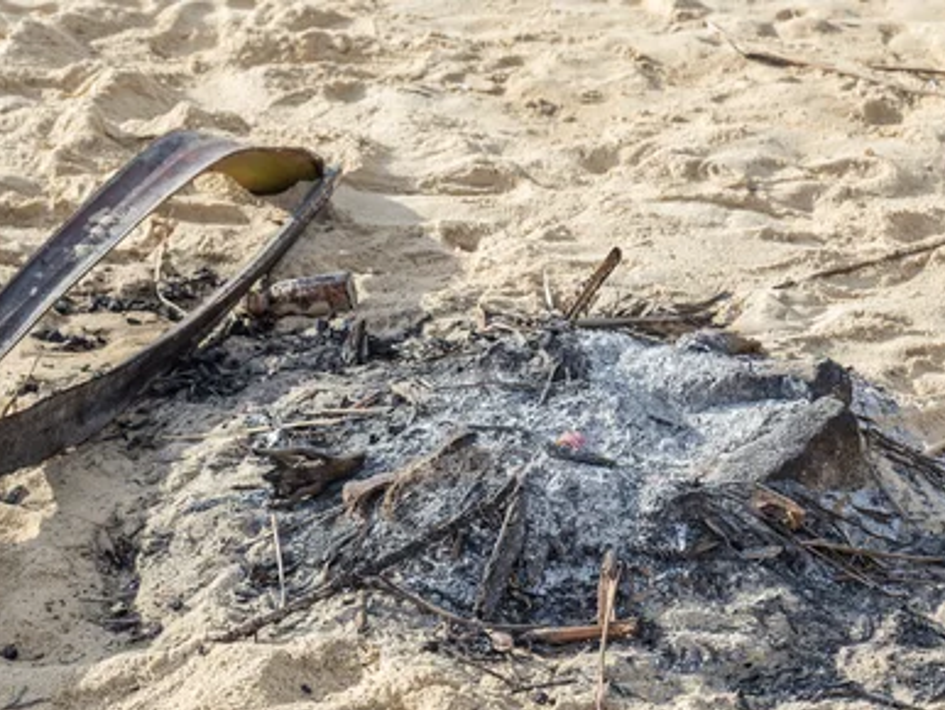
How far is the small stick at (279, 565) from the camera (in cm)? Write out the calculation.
Edges: (272, 511), (284, 606)
Real span ~ 18.9 cm
Apparent span = sqrt((284 - 272)**2 + (606 - 511)**2) = 96 px
Focal length ~ 1780 px
Depth = focal length * real span / apparent span = 1780 * 18.9 / 96 = 350.4 cm
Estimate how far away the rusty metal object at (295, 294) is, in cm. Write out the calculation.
Edges: (246, 304), (355, 291)
Real span ~ 27.8 cm
Apparent span = sqrt((355 - 246)**2 + (304 - 291)**2) = 110 px
Depth = focal length * real span / apparent span = 1780 * 27.8 / 110 = 449.9 cm
